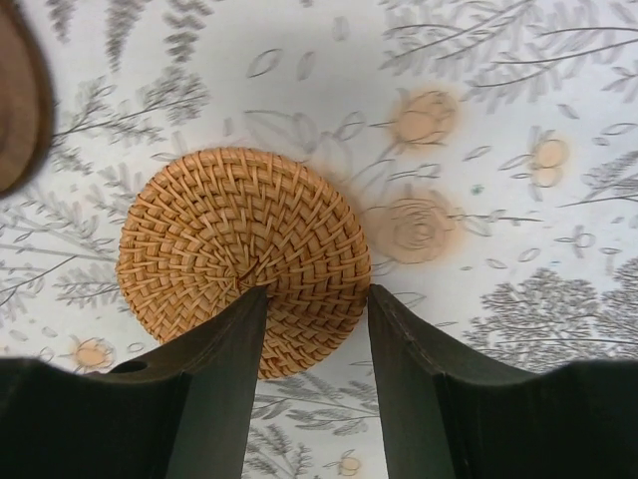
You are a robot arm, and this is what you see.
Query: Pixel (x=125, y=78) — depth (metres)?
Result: 0.131 m
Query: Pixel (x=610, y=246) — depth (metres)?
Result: 0.143 m
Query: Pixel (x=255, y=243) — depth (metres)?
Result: 0.144 m
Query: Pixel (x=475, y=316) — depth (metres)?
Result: 0.158 m
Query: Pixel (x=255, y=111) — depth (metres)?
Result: 0.132 m
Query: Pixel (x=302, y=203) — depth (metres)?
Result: 0.138 m
